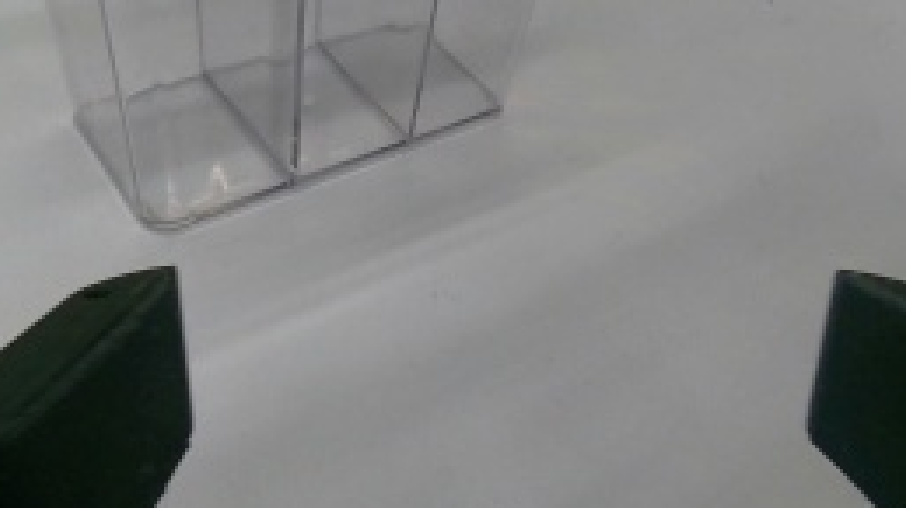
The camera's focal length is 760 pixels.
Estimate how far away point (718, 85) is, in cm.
29.9
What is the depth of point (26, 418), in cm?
6.6
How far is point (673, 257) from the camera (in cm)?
23.3
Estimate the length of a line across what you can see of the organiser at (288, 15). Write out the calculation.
Actual size ~ 12.8 cm
Opposite edges: (64, 54), (515, 54)
Size in the image = 515 - 64 = 451 px
